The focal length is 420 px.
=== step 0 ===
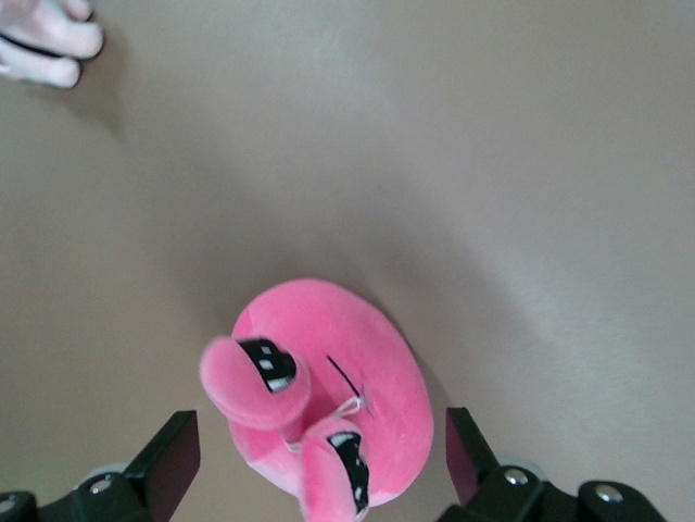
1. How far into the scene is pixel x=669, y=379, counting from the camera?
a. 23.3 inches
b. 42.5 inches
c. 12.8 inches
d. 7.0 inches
c.
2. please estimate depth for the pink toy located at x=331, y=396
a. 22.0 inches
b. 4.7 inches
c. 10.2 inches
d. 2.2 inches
c.
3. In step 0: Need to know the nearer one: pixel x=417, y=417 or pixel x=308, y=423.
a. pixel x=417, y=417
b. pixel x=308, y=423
b.
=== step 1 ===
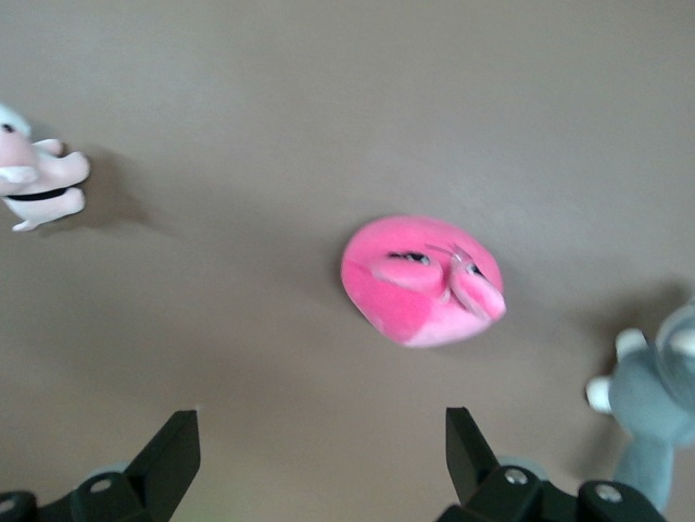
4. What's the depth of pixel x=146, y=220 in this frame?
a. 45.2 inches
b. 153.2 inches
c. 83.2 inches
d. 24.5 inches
d.
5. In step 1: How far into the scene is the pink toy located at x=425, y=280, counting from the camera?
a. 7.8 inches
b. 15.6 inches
b.
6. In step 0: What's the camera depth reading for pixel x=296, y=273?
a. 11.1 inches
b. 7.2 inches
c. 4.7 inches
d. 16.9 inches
d.
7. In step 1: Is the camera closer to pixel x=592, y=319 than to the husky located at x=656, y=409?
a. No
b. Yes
a.
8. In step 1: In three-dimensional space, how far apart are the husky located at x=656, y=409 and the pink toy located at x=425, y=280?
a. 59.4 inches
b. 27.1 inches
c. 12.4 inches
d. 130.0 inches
c.
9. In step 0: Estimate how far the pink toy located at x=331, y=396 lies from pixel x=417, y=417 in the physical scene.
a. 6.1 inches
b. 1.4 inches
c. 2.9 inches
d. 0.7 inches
c.
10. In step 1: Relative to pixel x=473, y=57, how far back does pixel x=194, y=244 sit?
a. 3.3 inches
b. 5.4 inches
a.
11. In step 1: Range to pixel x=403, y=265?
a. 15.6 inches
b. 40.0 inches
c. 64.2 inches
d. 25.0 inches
a.
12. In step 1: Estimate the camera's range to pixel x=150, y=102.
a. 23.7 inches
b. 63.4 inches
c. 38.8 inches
a.
